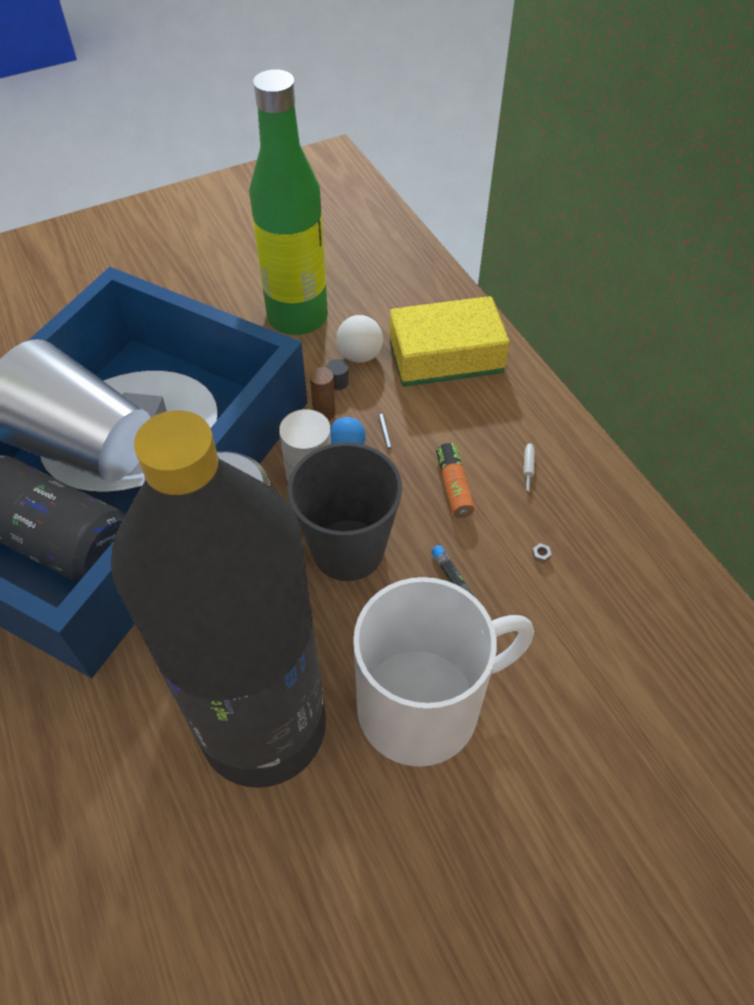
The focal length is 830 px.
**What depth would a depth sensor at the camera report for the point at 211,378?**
75.8 centimeters

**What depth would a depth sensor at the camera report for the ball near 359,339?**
74.0 centimeters

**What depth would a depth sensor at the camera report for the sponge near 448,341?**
73.4 centimeters

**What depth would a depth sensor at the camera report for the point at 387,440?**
71.6 centimeters

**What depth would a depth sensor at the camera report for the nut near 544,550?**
65.3 centimeters

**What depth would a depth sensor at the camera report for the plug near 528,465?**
69.4 centimeters

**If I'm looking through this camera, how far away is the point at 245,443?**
66.6 centimeters

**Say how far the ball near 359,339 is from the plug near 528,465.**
18.9 centimeters

